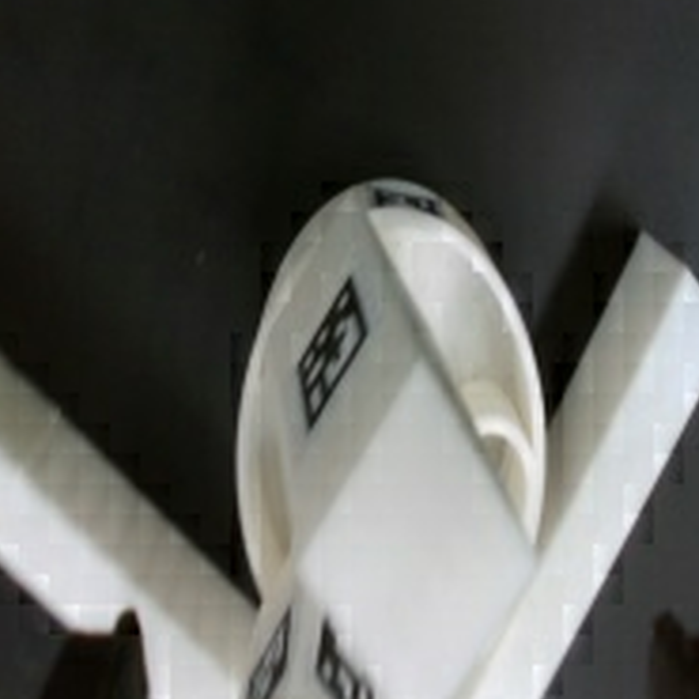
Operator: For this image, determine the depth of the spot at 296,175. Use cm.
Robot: The depth is 20.9 cm.
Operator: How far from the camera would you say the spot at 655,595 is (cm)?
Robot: 24.1 cm or so.
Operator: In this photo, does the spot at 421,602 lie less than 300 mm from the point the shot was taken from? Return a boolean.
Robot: true
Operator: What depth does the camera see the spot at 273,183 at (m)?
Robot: About 0.210 m.
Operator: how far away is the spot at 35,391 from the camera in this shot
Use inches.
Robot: It's about 8.7 in away.
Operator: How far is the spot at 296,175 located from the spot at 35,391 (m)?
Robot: Straight line: 0.106 m.
